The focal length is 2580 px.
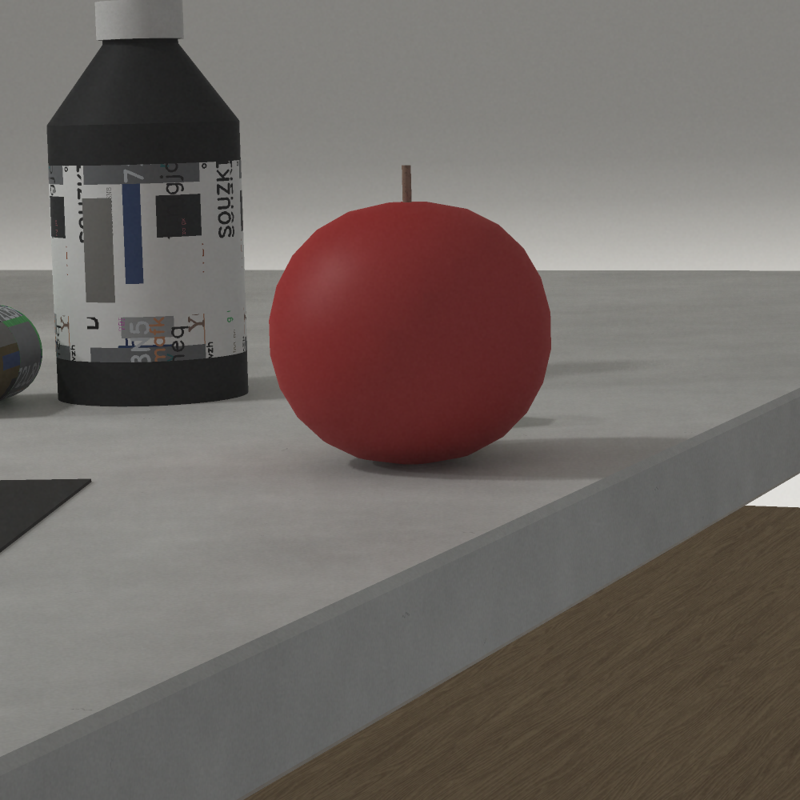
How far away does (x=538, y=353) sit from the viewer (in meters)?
0.70

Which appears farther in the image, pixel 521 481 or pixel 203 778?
pixel 521 481

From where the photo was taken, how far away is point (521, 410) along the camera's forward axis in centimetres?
70.3

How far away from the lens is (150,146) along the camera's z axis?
0.86m

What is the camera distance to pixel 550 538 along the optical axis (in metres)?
0.63

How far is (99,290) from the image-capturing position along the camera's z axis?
86.8cm

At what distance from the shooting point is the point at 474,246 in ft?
2.26

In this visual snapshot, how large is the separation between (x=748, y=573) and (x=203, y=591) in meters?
3.90

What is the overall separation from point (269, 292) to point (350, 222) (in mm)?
687

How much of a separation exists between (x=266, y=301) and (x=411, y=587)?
30.60 inches

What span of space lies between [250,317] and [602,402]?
0.40m

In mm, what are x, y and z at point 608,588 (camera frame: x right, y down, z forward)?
(345, 312, 4278)

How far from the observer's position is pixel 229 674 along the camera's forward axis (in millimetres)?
472

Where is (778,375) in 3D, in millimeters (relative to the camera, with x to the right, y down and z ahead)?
(134, -9, 913)

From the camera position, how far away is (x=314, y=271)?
0.69m

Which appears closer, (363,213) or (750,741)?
(363,213)

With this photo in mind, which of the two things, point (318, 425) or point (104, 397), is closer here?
point (318, 425)
